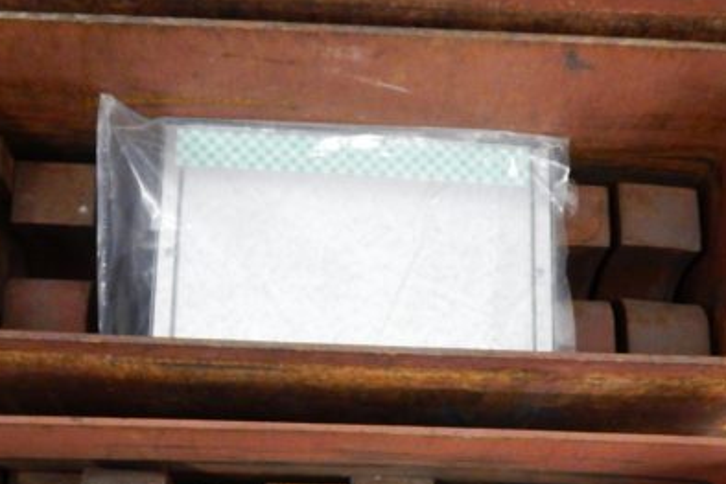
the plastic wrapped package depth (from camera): 963 mm.
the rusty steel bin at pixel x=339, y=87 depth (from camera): 941 mm.
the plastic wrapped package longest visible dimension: 384 mm.
